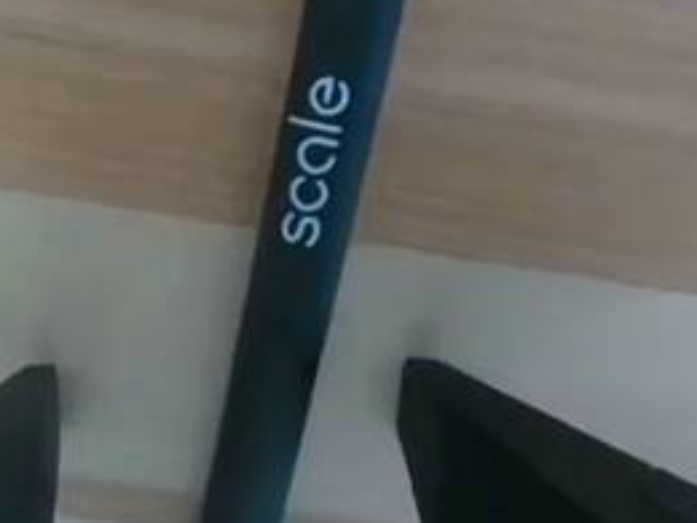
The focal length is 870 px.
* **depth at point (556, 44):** 3.9 inches
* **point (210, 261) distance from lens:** 3.9 inches
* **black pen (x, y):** (320, 159)
